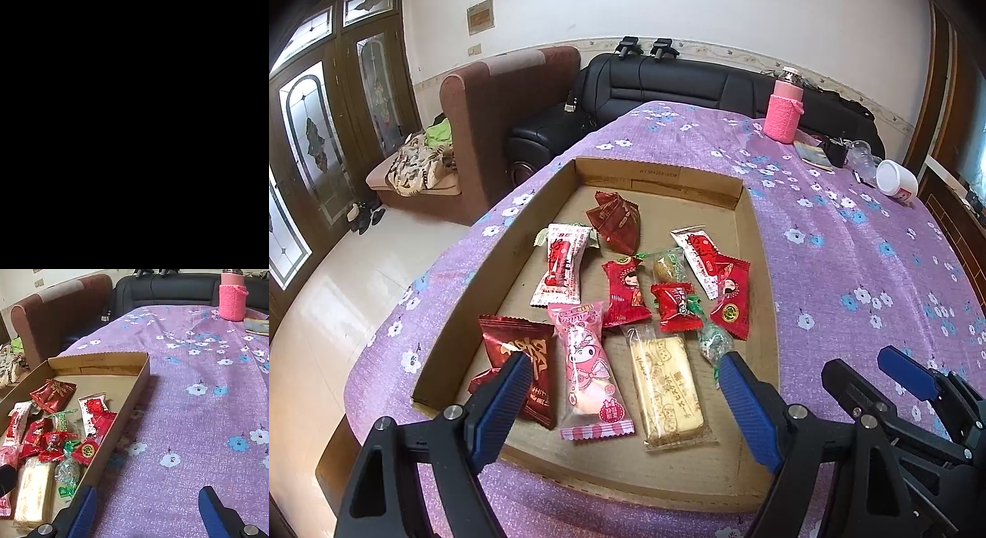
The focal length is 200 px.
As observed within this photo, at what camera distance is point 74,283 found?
1405 mm

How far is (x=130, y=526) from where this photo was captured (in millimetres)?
148

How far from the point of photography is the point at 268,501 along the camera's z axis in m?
0.138

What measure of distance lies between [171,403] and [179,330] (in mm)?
290

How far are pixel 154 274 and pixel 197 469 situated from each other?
5.637ft

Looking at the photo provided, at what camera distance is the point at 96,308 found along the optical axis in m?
1.650

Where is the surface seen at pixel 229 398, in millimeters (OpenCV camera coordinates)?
(126, -9, 253)

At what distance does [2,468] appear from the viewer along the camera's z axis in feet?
0.389

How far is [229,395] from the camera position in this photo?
0.257 meters

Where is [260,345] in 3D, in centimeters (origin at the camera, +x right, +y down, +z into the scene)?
(24.9, -12.8, 34.5)

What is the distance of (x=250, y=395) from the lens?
0.251m

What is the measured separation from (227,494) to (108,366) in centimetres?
26.6

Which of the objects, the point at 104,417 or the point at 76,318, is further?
the point at 76,318

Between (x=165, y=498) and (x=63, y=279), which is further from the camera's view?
(x=63, y=279)

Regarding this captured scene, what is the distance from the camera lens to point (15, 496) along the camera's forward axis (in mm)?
180

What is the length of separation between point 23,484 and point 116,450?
0.356 ft

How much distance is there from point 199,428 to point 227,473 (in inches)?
2.53

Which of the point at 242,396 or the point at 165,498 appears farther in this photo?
the point at 242,396

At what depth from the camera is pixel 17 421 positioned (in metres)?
0.252

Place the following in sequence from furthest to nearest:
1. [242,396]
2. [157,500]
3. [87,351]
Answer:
[87,351]
[242,396]
[157,500]

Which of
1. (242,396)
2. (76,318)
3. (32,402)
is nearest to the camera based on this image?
(242,396)

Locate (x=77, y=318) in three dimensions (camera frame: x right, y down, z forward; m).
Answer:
(-0.458, -0.690, 1.501)

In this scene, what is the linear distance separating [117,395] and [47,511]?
0.184 meters
